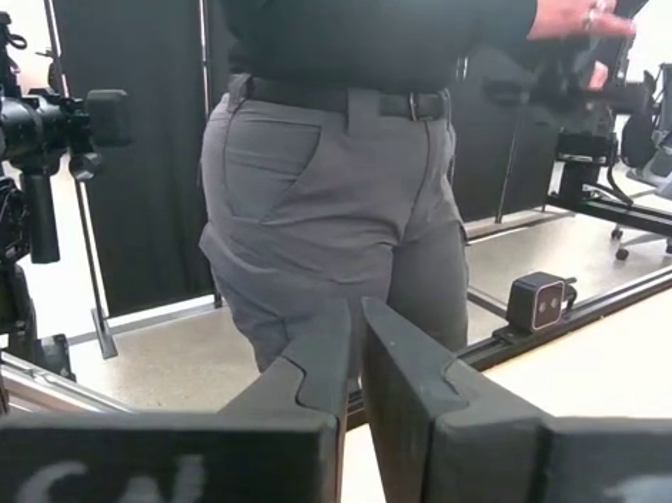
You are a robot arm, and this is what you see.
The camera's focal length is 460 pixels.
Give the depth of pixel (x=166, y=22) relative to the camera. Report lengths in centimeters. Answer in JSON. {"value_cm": 133.5}
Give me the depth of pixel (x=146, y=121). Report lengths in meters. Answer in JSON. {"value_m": 1.396}
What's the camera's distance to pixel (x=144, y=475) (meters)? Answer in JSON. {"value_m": 0.034}
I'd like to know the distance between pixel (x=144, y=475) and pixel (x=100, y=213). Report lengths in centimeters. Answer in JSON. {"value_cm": 157.1}
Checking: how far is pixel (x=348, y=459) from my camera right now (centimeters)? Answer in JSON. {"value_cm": 30.0}
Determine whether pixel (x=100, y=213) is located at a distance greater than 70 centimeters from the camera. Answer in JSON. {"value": true}
